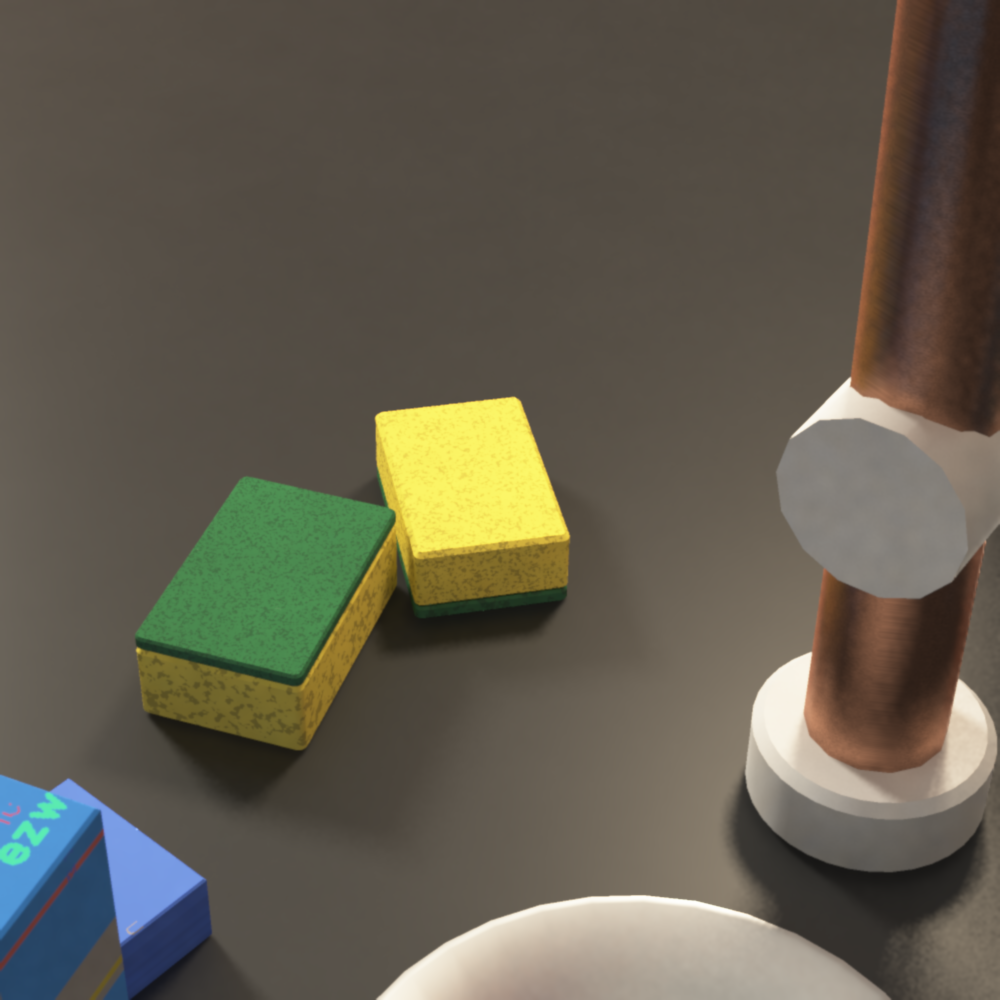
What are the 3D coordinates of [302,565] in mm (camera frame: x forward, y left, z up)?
(845, 76, -25)

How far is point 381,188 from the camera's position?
113.6 centimetres

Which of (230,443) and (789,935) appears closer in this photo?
(789,935)

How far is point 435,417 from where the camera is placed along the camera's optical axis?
92.9 cm

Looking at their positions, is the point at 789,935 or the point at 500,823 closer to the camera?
the point at 789,935

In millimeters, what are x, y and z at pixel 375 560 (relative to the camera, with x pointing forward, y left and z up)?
(860, 49, -24)

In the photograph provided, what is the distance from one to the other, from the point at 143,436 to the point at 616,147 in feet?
1.107

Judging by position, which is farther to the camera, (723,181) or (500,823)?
(723,181)

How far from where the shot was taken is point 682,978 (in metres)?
0.730

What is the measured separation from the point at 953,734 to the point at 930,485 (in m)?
0.148

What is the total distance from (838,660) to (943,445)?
109 mm

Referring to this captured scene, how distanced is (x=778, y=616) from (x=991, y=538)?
0.351 feet

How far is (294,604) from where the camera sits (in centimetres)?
82.8

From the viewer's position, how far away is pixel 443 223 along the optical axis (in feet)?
3.646

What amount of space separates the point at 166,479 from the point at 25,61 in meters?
0.393

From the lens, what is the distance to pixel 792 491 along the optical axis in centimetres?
70.6

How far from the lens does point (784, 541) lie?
3.026 ft

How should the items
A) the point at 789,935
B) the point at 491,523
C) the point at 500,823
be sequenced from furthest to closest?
the point at 491,523 > the point at 500,823 > the point at 789,935

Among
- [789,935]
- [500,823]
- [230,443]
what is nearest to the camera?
[789,935]

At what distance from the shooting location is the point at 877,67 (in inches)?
49.06

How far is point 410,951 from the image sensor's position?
0.751 metres

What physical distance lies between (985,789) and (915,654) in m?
0.076

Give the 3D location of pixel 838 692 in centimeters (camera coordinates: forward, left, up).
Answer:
(75.8, -11.6, -6.6)
